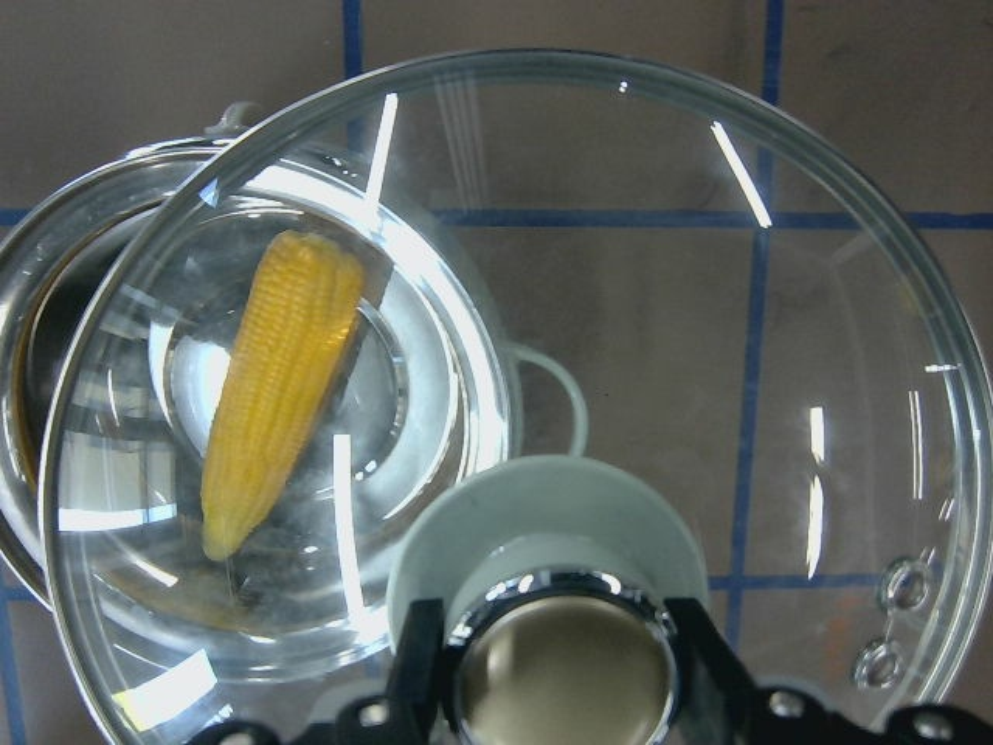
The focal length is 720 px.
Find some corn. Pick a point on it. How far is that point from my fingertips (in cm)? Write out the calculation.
Where the fingertips would meet: at (554, 637), depth ≈ 16.0 cm
Corn: at (301, 311), depth ≈ 33.3 cm
Forward = object depth - fingertip depth = 33.3 - 16.0 = 17.3 cm
Right of the fingertips ≈ -10.6 cm
Down from the fingertips ≈ -8.6 cm
Total distance = sqrt(forward^2 + right^2 + down^2) = sqrt(17.3^2 + (-10.6)^2 + (-8.6)^2) = 22.0 cm
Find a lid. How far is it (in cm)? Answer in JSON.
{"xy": [773, 363], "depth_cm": 44.8}
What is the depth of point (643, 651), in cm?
12.4
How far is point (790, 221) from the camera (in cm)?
43.2
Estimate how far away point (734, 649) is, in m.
0.483
